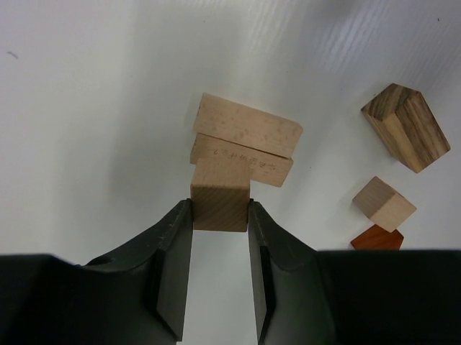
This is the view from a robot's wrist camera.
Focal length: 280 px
Q1. Quick sanity check: is the striped brown brick at column 406, row 128 closer than 13 inches to the end effector tips?
A1. Yes.

Q2. Where is the tan cube at column 383, row 203 left-right relative to the gripper fingers, and how far, in inches? Just the number. Count right as positive.
A2. +5.0

Q3. teleop check: sideways distance from claw to the reddish wedge at column 377, row 238, in inches? Just the number. Count right as positive.
A3. +5.6

Q4. Is the gripper's aim off the small tan wood block at column 219, row 195 by no more than 0.9 inches?
A4. Yes.

Q5. How far should I advance the hand so its fingertips are level with the reddish wedge at column 377, row 238, in inches? Just the number.
A5. 1.5

